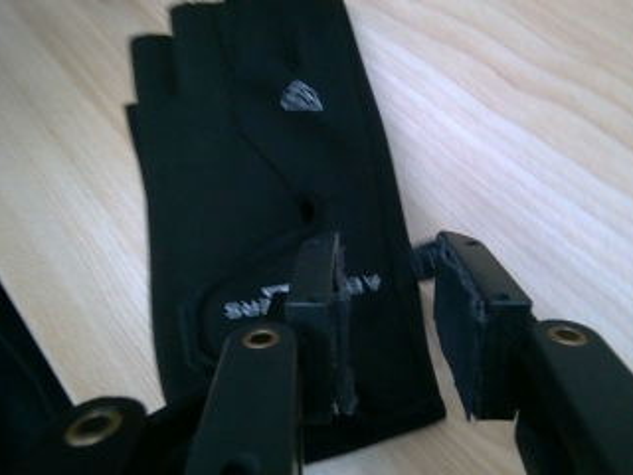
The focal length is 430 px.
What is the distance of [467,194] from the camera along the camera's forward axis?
0.566ft

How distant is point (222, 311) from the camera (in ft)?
0.538

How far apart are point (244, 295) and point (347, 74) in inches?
4.19

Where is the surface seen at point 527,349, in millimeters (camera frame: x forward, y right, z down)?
(69, 36, 19)

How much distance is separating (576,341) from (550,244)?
0.352 feet

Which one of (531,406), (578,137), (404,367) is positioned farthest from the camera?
(578,137)

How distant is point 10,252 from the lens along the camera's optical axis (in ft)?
0.689

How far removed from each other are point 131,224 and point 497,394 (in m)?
0.174

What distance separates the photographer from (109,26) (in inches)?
9.55

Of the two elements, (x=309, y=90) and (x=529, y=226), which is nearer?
(x=529, y=226)

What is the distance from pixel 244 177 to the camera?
7.04 inches

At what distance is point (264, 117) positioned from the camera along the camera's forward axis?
7.34 inches

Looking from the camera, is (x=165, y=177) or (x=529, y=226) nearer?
(x=529, y=226)

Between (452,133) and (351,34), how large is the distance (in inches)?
2.68

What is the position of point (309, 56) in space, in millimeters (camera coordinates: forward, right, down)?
(195, -3, -82)

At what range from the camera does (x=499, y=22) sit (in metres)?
0.194

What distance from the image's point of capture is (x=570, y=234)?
0.160 m
